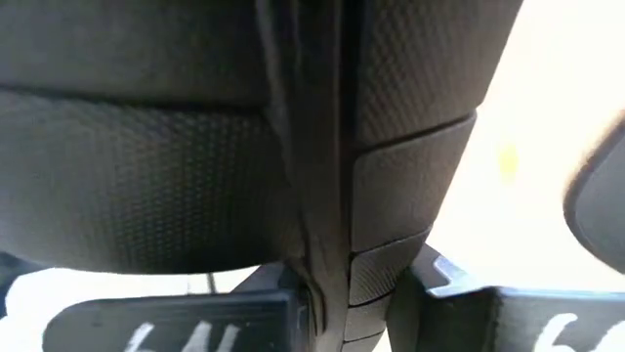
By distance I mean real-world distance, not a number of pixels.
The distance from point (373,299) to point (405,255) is 1.5 cm.
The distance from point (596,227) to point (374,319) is 17.9 cm.
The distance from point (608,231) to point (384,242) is 19.0 cm.
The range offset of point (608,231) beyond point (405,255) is 10.9 cm.
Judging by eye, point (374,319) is 8.1 cm from the camera.
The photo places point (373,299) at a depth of 7.6 cm.
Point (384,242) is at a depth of 6.7 cm.
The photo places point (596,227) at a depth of 18.2 cm.
